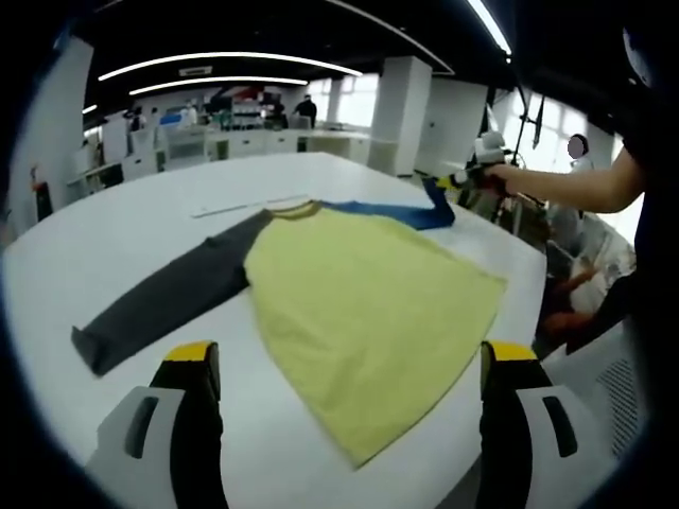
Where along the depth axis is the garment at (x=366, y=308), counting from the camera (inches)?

10.1 inches

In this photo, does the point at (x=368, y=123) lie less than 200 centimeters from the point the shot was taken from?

no

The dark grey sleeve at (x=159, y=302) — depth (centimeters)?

19.8 centimeters

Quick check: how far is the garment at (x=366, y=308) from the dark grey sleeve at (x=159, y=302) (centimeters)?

25.9 centimeters

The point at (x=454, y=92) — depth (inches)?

139.4 inches

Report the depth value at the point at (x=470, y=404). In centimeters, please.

15.5 centimeters

